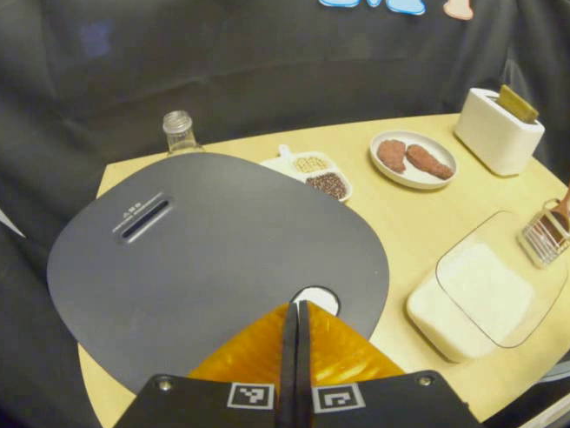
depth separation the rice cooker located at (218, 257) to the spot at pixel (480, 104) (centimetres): 34.8
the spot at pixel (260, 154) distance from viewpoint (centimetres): 66.0
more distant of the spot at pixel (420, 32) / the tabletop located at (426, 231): spot at pixel (420, 32)
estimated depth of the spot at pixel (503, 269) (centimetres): 39.2
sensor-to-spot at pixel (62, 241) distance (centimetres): 19.6
